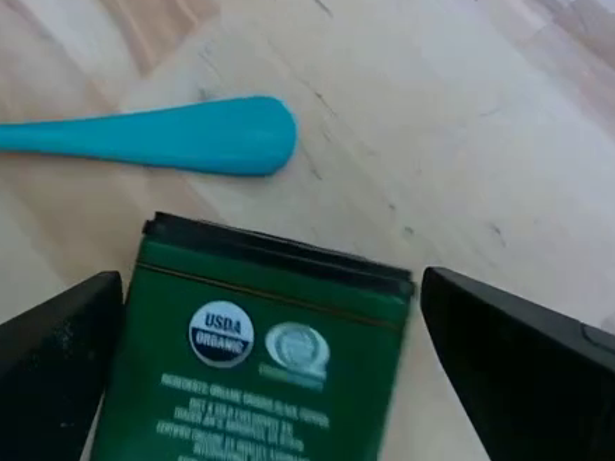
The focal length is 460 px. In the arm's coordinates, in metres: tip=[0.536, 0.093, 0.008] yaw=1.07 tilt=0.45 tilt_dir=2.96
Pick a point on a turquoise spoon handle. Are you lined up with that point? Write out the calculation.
Turquoise spoon handle: at (95, 136)
Where the gripper would land: (284, 295)
Error right in the image ≈ -0.051 m
Error up in the image ≈ 0.042 m
Image right, in the arm's axes = (cos(yaw), sin(yaw)) = (cos(1.07), sin(1.07)) = (0.480, 0.877)
Image up, in the arm's axes = (-sin(yaw), cos(yaw)) = (-0.877, 0.480)
Move = error right × image right + error up × image up = -0.051 × (0.480, 0.877) + 0.042 × (-0.877, 0.480) = (-0.061, -0.025) m
Goal = tip + move = (0.536, 0.093) + (-0.061, -0.025) = (0.475, 0.068) m
Length of the move = √((-0.061)² + (-0.025)²) = 0.066 m
Lined up (within 0.02 m)? 0.066 ≥ 0.02, so no
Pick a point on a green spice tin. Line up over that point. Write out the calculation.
Green spice tin: at (257, 353)
Where the gripper would land: (284, 295)
Error right in the image ≈ -0.005 m
Error up in the image ≈ -0.010 m
Image right, in the arm's axes = (cos(yaw), sin(yaw)) = (cos(1.07), sin(1.07)) = (0.480, 0.877)
Image up, in the arm's axes = (-sin(yaw), cos(yaw)) = (-0.877, 0.480)
Move = error right × image right + error up × image up = -0.005 × (0.480, 0.877) + (-0.010) × (-0.877, 0.480) = (0.006, -0.009) m
Goal = tip + move = (0.536, 0.093) + (0.006, -0.009) = (0.542, 0.084) m
Length of the move = √(0.006² + (-0.009)²) = 0.011 m
Lined up before the move (within 0.02 m)? 0.011 < 0.02, so yes
